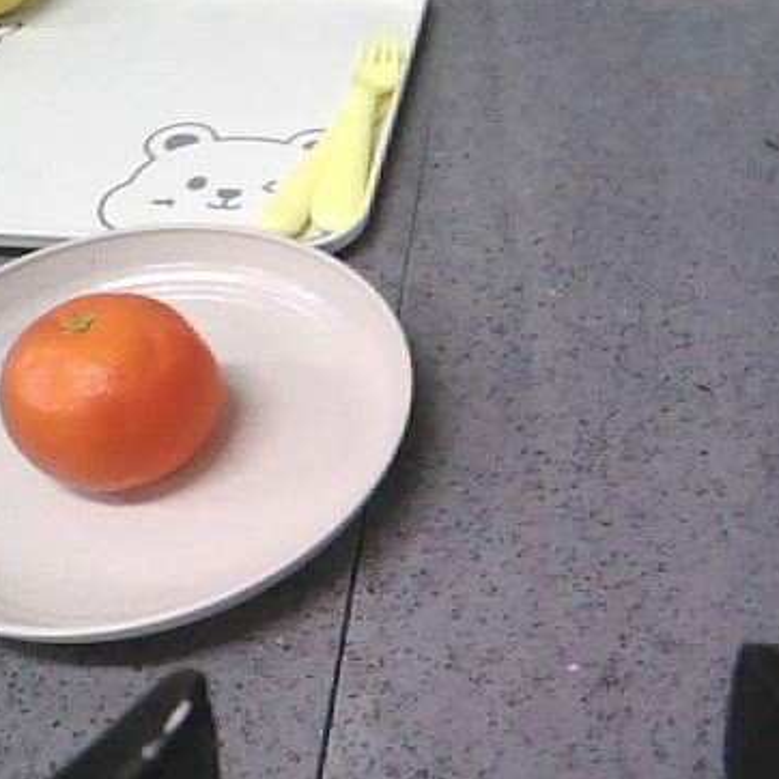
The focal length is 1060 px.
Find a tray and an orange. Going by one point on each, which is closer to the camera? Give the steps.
Tray: pixel (54, 121), depth: about 54.8 cm
Orange: pixel (112, 394), depth: about 35.1 cm
Comparison: 35.1 < 54.8
Closer to the camera: orange
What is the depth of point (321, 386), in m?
0.410
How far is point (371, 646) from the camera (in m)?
0.334
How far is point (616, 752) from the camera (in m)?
0.307
